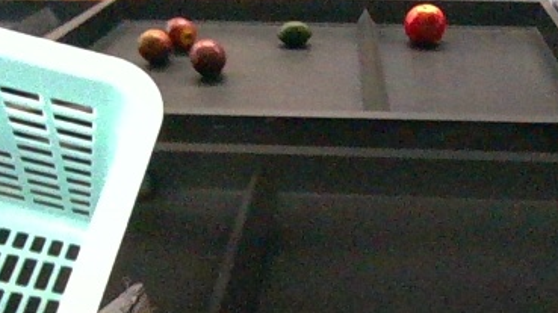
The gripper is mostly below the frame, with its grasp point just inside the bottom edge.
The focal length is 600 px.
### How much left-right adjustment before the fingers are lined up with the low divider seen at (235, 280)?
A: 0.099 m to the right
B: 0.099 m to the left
B

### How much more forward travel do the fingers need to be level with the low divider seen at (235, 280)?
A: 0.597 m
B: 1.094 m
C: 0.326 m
C

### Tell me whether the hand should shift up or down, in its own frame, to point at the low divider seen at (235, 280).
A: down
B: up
A

